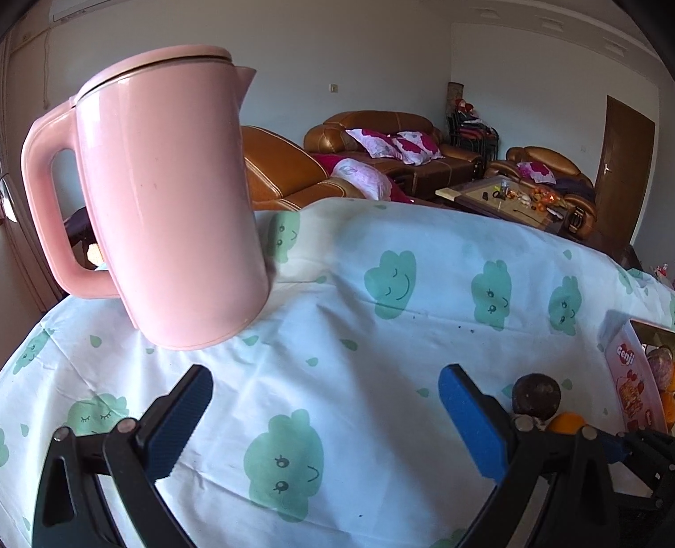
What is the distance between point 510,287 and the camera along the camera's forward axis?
21.9 cm

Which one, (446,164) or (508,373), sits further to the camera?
(446,164)

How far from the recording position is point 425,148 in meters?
2.570

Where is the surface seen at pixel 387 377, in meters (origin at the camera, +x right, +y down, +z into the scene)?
(0.035, 0.070, 0.173)

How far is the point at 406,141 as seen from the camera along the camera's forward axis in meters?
2.437

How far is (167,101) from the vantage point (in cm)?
10.6

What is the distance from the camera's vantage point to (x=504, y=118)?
3.069 metres

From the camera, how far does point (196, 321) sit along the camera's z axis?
0.599 ft

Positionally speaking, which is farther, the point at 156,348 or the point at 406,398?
the point at 156,348

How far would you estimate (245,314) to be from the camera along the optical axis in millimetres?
212

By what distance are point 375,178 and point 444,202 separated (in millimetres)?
570

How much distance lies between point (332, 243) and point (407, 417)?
0.528 ft

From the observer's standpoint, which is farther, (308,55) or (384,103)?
(384,103)

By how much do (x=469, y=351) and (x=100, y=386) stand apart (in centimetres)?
30.2

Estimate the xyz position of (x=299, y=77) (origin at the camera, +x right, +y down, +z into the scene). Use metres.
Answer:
(-0.313, -1.793, 1.984)

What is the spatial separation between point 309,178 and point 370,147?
135.9 centimetres

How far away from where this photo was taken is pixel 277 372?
0.561 feet

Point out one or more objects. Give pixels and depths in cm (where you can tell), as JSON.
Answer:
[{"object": "box", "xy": [631, 386]}, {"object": "passion fruit", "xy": [536, 397], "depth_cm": 13.0}, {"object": "pink kettle", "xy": [168, 208], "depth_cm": 13.9}]
